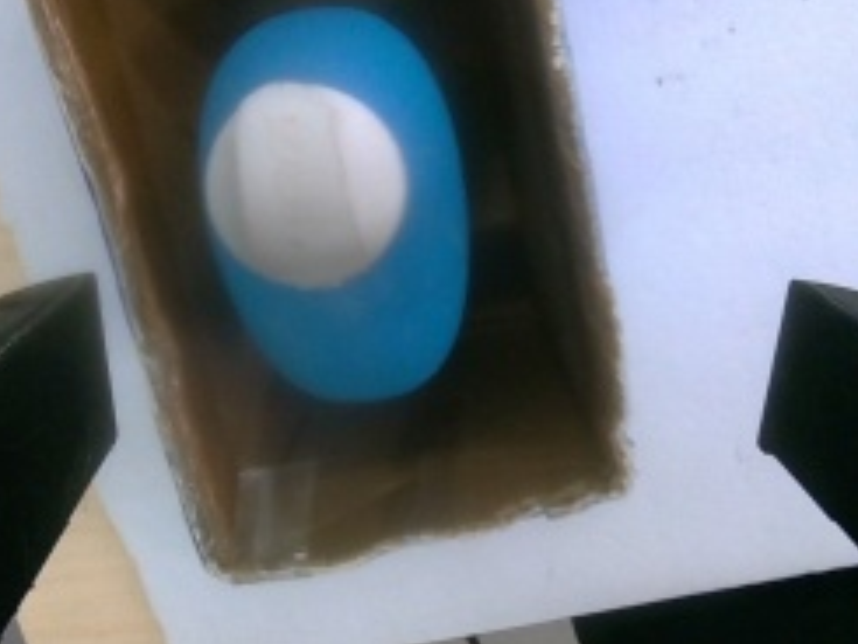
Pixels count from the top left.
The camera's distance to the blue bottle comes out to 11.8 centimeters.
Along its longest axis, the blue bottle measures 7.8 centimeters.
